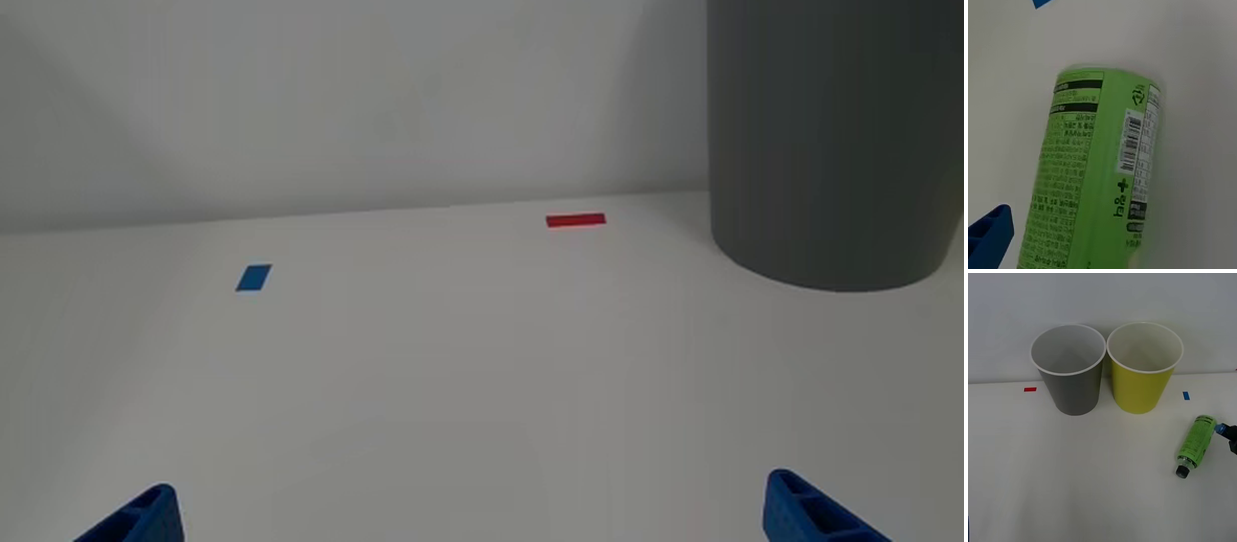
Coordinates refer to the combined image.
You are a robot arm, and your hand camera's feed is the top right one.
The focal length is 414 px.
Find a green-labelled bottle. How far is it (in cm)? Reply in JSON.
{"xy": [1087, 235], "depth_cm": 19.9}
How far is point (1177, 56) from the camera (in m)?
0.279
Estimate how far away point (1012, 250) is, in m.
0.270
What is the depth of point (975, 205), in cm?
28.8
